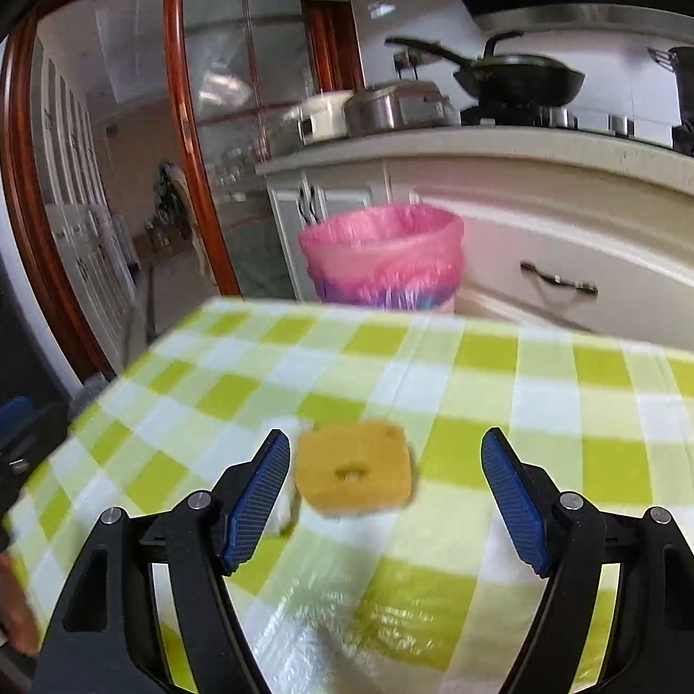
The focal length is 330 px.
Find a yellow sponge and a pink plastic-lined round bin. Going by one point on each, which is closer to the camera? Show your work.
Yellow sponge: pixel (352, 468), depth ≈ 18.1 cm
Pink plastic-lined round bin: pixel (387, 256), depth ≈ 37.8 cm
Comparison: 18.1 < 37.8
Answer: yellow sponge
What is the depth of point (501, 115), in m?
0.527
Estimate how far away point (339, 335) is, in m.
0.353
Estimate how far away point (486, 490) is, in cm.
18.8
